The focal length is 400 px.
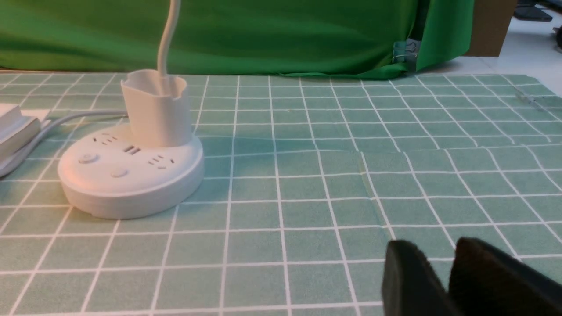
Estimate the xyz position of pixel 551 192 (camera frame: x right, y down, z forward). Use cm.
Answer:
(26.7, 3.0, 39.3)

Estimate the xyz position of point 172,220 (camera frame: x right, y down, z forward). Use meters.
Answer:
(-0.095, 0.051, 0.350)

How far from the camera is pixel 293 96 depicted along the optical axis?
56.3cm

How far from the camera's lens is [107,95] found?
1.784 feet

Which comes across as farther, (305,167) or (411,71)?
(411,71)

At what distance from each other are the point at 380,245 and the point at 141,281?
0.19 meters

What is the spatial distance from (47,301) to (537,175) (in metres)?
0.46

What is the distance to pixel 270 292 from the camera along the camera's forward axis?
29.1cm

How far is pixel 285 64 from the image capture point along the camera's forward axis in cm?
60.9

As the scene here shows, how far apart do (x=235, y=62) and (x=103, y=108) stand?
20.1 cm

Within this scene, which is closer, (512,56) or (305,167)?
(305,167)

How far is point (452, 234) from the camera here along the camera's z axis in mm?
344

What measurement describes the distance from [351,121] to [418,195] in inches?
6.03

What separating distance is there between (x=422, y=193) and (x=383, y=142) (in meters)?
0.10

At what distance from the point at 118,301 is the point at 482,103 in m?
0.51

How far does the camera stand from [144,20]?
56.9 cm

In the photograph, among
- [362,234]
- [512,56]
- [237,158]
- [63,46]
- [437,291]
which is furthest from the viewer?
[512,56]

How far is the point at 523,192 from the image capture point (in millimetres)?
392

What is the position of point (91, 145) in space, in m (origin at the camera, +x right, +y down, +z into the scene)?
(-0.185, -0.017, 0.391)

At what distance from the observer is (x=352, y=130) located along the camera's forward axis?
490mm

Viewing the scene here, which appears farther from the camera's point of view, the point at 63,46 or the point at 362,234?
the point at 63,46

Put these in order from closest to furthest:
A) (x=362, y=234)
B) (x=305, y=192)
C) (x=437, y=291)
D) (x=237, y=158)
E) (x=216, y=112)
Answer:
(x=437, y=291) → (x=362, y=234) → (x=305, y=192) → (x=237, y=158) → (x=216, y=112)

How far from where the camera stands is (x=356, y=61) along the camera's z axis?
0.60 m
